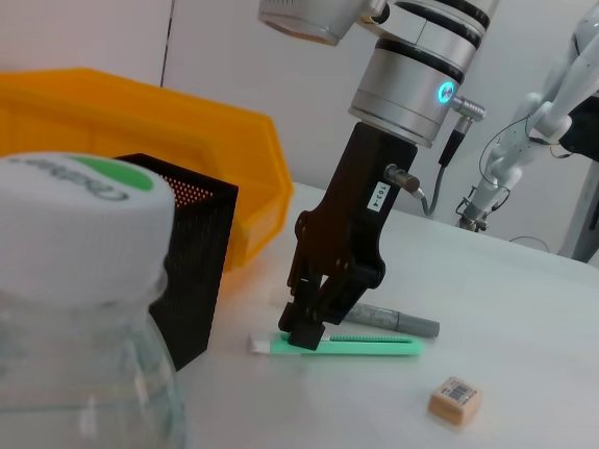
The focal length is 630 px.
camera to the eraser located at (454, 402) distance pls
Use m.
It's 0.379 m away.
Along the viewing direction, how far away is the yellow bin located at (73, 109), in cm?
Estimated at 43.9 cm.
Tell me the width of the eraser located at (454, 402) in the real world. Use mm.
Something like 26 mm.
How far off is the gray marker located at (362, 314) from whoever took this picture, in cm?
Around 47.4 cm.
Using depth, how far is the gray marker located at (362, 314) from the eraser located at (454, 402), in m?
My estimate is 0.113 m.
